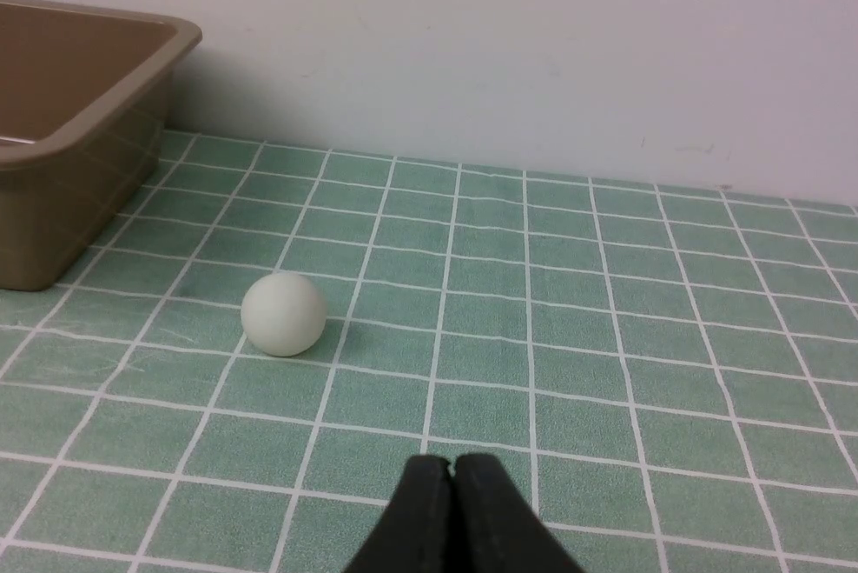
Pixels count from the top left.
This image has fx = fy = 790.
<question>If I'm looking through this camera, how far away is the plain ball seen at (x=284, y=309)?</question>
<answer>Roughly 36.3 cm.</answer>
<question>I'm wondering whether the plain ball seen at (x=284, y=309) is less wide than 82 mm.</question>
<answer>Yes.</answer>
